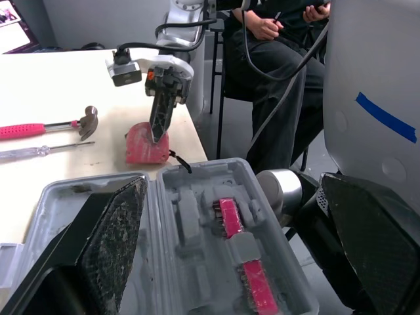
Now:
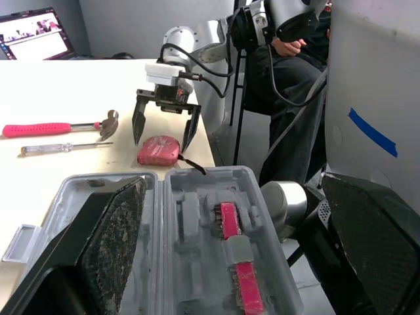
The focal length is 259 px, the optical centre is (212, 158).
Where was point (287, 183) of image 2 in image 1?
[280, 171]
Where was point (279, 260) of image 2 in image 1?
[287, 255]
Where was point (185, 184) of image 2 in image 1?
[179, 181]
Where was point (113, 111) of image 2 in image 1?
[91, 108]
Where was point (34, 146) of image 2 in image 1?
[5, 151]
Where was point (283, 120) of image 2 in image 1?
[265, 106]
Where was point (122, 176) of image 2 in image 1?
[109, 178]
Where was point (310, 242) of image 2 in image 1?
[309, 230]
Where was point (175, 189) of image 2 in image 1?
[169, 189]
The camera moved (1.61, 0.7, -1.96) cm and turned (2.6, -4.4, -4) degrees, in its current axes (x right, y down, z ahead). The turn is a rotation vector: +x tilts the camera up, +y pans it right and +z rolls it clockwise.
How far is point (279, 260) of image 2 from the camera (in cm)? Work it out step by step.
Match in image 1: (287, 255)
Lens distortion: small
Without the rotation = (287, 255) rotated by (-2.6, 4.4, 4) degrees = (303, 277)
Disparity in x = 303 - 279 = 24 px
Pixels from centre = 303 - 212 = 91 px
Depth = (focal length * move right - pixels from centre * move ahead) / disparity = (259 * 1.61 - 91 * (-1.96)) / 24 = (416.99 - (-178.36)) / 24 = 595.35 / 24 = 24.8 cm
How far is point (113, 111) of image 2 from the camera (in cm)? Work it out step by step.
Match in image 1: (91, 108)
Lens distortion: small
Without the rotation = (91, 108) rotated by (-2.6, 4.4, 4) degrees = (118, 114)
Disparity in x = 118 - 113 = 5 px, too small to triangulate
Estimated depth ~ 44.7 cm
